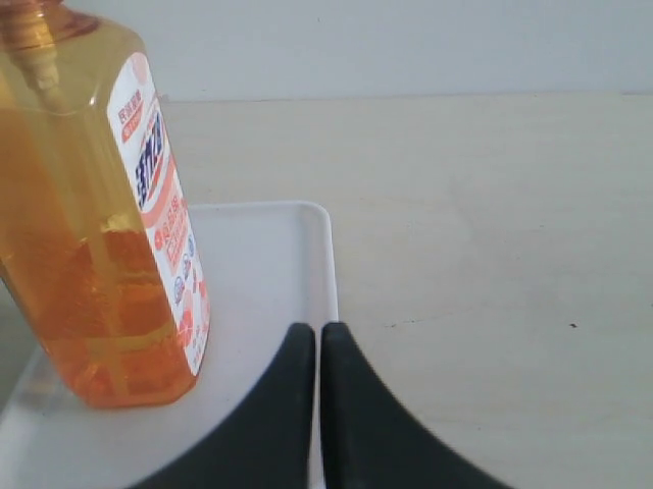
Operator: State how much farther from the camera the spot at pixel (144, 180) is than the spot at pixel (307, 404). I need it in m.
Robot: 0.154
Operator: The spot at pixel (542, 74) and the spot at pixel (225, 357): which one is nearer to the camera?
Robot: spot at pixel (225, 357)
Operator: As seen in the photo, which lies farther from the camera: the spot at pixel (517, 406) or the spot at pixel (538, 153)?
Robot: spot at pixel (538, 153)
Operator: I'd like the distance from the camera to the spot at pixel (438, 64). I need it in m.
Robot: 0.661
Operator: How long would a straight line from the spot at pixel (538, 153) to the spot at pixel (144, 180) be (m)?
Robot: 0.449
